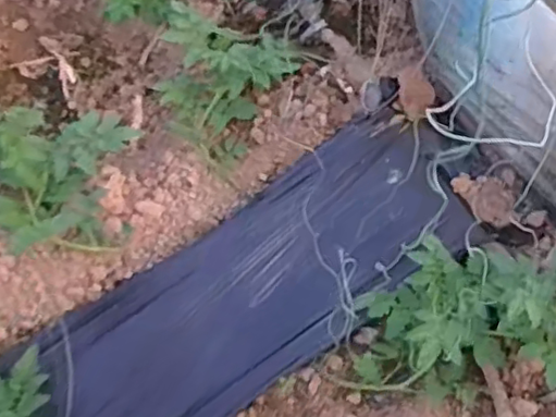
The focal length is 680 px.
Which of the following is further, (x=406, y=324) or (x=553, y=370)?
(x=406, y=324)

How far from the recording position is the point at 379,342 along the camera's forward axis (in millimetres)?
1392

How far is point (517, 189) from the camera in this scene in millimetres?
1538

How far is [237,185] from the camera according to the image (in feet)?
5.51

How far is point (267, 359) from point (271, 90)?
675 mm

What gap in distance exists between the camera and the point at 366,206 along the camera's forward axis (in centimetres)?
157.2

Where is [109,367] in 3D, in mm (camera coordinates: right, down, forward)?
(-327, 319, 1469)

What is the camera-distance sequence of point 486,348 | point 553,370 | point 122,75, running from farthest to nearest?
point 122,75, point 486,348, point 553,370

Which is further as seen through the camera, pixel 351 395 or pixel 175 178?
pixel 175 178

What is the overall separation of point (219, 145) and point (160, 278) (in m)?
0.35

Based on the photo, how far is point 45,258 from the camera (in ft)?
5.20

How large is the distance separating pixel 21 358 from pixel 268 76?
78.9cm

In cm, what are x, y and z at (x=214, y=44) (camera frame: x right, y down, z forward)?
(-14.6, -40.6, 171.9)

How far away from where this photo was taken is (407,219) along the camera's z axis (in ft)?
5.04

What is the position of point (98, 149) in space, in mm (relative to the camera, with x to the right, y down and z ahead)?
(-394, -136, 1643)

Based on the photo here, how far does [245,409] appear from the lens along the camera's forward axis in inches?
55.35

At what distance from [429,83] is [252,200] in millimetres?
514

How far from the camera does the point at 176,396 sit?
1.43 meters

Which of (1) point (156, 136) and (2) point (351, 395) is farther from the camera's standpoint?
(1) point (156, 136)

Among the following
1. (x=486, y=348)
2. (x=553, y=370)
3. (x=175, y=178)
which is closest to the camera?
(x=553, y=370)

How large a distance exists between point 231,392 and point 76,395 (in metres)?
0.29

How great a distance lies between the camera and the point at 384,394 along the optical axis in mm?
1367

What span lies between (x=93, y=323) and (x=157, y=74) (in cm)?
74.0
